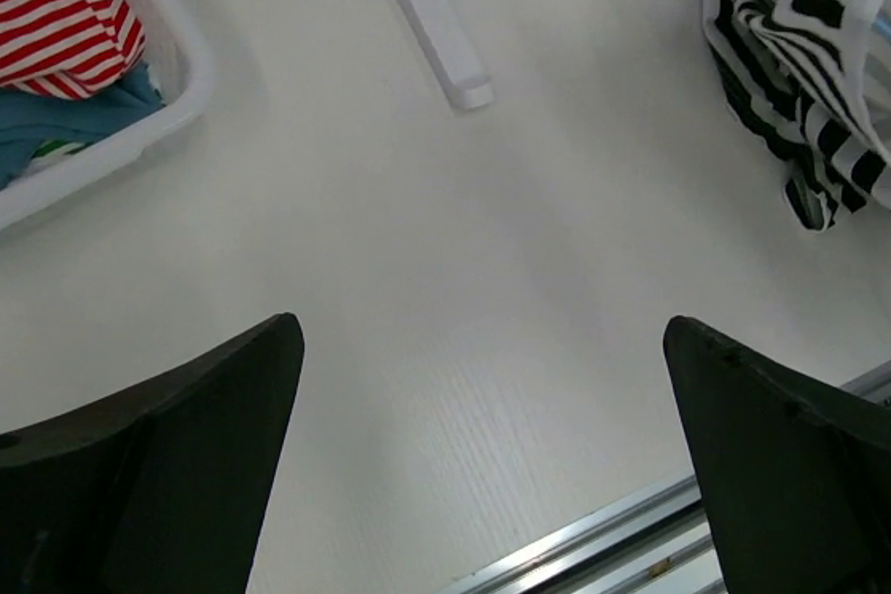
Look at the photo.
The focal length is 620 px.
Operator: Which one's nearer to the gripper jaws — the white basket at 180,59 or the black-and-white striped garment at 786,110?
(1) the white basket
(2) the black-and-white striped garment
Robot: 1
Operator: Tell me whether the blue garment at 21,121 sits left of the fingers.
(1) Yes
(2) No
Robot: 1
